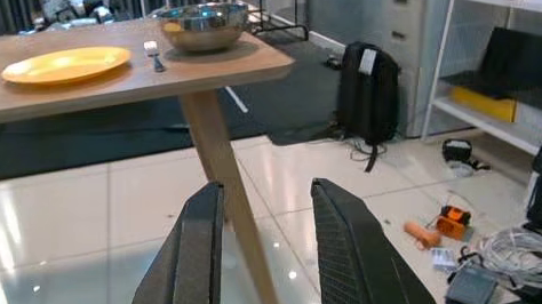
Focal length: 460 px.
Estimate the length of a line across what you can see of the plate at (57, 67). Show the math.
Real size ~ 20.3 cm
Endpoints: (4, 78), (131, 53)
Apparent size = sqrt((131 - 4)**2 + (78 - 53)**2) = 129 px
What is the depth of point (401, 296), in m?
0.07
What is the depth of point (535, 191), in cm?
133.2
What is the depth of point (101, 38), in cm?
101.6
